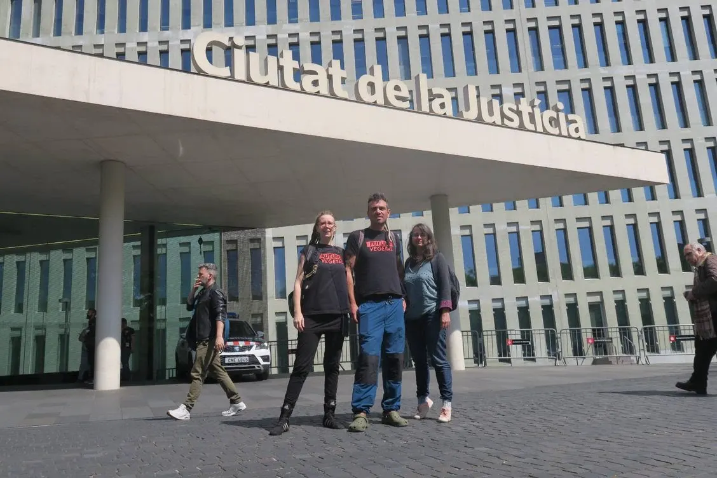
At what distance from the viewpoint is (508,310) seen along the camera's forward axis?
35562 mm

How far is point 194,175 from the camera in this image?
13719 millimetres

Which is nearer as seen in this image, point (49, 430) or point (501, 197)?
point (49, 430)

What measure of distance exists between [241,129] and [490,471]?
28.3ft

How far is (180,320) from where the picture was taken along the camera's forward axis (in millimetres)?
16750

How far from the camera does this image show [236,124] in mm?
10789

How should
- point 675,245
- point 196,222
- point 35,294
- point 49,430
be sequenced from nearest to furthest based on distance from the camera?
point 49,430 < point 35,294 < point 196,222 < point 675,245

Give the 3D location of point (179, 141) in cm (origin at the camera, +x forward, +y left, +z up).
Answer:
(1159, 341, 186)

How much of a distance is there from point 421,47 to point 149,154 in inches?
1096

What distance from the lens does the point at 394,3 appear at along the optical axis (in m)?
37.2

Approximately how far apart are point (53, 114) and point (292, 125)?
4.02 metres

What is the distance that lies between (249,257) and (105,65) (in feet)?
35.6

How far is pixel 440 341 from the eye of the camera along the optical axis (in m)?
5.83

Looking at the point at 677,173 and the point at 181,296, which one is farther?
the point at 677,173

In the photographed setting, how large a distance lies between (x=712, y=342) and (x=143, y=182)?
11699 millimetres

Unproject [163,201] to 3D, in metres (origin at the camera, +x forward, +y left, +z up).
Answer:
(15.77, 5.04, 0.96)

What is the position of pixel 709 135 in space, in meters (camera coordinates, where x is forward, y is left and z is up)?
(35.75, -20.61, 6.10)

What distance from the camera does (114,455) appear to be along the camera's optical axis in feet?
15.2

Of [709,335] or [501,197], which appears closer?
[709,335]

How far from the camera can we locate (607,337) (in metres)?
22.7

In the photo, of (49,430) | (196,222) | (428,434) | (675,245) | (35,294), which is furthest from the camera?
(675,245)

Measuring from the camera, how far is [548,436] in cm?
476

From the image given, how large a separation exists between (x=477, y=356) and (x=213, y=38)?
14411 mm
